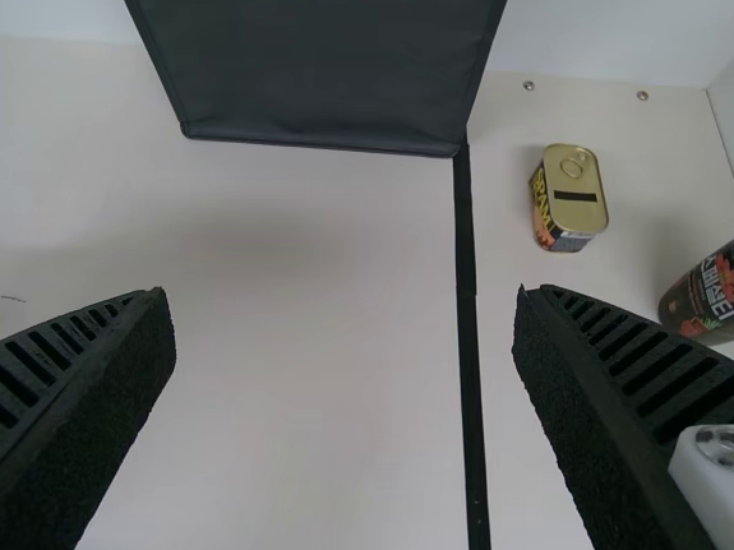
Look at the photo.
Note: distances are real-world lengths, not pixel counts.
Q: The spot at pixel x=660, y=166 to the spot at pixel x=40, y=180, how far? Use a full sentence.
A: distance from the spot at pixel x=660, y=166 to the spot at pixel x=40, y=180 is roughly 65.7cm
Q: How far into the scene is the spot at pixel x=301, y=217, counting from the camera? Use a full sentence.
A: The camera sees the spot at pixel x=301, y=217 at a depth of 49.9cm.
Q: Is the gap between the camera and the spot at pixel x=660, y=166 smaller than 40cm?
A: No.
